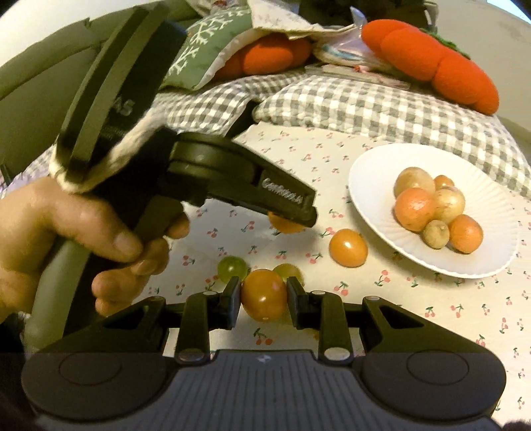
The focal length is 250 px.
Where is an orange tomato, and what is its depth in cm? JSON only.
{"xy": [264, 295], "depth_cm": 12.7}
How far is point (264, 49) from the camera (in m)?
0.495
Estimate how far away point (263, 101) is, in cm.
44.9
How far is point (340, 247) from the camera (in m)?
0.208
